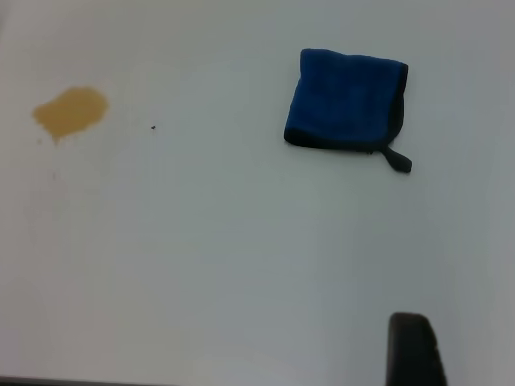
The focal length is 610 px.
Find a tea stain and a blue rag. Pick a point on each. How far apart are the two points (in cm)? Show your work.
Tea stain: at (71, 110), depth ≈ 60.4 cm
Blue rag: at (347, 100), depth ≈ 59.0 cm
Difference across the image ≈ 27.1 cm
Depth difference = 60.4 - 59.0 = 1.4 cm
Distance = √(difference across the image² + depth difference²) = √(27.1² + 1.4²) = 27.1 cm
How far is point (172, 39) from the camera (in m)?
0.652
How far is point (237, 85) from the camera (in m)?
0.618
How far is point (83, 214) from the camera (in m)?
0.541
